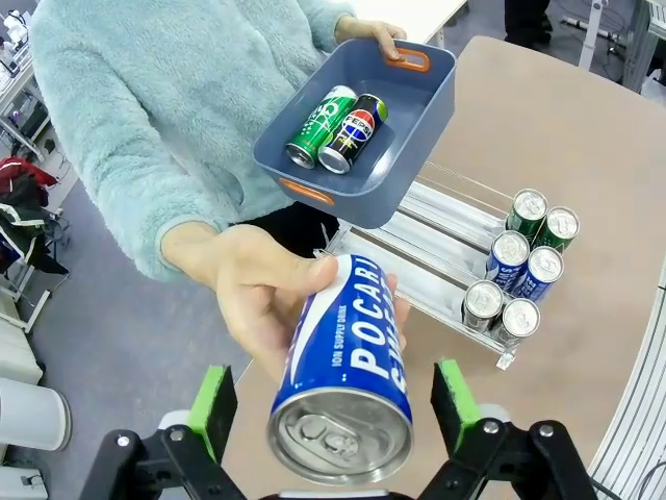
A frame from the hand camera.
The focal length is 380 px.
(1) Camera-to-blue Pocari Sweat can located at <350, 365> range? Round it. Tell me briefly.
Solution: Roughly 12 centimeters.
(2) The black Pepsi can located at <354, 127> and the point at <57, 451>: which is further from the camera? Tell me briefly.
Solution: The point at <57, 451>.
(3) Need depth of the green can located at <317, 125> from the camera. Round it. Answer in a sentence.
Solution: Its depth is about 50 centimeters.
